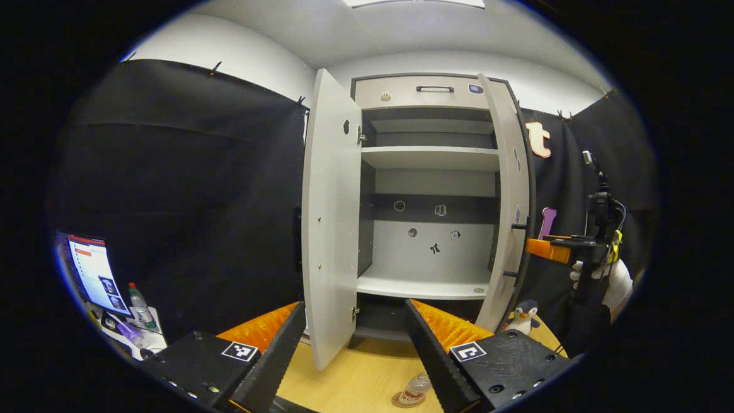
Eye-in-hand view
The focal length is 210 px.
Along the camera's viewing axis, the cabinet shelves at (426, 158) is 55.7 centimeters out.
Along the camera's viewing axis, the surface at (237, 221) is 79.4 centimeters out.
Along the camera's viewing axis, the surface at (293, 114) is 103.1 centimeters out.
